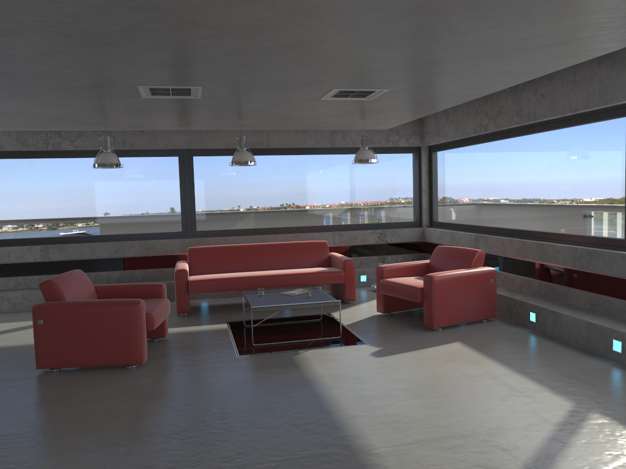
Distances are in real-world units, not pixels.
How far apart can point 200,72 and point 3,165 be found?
18.9 feet

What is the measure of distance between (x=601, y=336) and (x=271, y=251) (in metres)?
4.84

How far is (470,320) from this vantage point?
655 cm

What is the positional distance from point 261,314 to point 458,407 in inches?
154

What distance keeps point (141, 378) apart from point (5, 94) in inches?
114

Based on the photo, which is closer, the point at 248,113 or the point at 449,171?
the point at 248,113

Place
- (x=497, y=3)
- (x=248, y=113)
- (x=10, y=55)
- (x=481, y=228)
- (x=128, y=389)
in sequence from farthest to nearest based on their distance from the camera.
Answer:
(x=481, y=228), (x=248, y=113), (x=128, y=389), (x=10, y=55), (x=497, y=3)

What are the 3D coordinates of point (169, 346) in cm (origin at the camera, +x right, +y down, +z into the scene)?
(-160, 125, 604)

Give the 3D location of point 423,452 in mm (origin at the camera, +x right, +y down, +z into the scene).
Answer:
(698, 1375, 3410)

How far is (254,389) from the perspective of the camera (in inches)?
182

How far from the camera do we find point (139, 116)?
21.5 feet

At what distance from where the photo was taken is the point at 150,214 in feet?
29.7

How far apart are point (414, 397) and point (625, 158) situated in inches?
135

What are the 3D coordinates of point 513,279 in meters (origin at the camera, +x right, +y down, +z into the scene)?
(2.69, 0.60, 7.30)

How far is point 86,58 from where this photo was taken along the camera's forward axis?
379 cm

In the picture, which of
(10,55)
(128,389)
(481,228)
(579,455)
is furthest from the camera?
(481,228)

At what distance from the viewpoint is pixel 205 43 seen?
3502 millimetres

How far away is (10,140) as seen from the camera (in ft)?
27.4

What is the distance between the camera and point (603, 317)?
218 inches

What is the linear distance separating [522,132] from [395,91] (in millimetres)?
2641

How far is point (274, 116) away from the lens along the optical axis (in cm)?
689

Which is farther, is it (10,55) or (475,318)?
(475,318)

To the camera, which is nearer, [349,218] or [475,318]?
[475,318]
